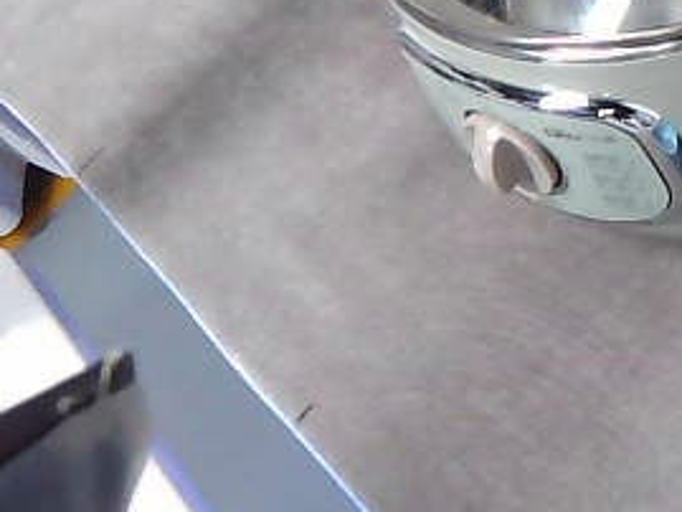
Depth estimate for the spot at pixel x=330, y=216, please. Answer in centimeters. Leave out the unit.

53.7

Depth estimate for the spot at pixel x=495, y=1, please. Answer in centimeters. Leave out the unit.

43.8

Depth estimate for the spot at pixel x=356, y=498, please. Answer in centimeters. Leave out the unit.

46.2

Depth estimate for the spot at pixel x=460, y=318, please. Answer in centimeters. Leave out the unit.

47.4

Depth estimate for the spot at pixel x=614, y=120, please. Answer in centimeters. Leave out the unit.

33.9

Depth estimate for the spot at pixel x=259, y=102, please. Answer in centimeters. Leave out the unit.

59.7

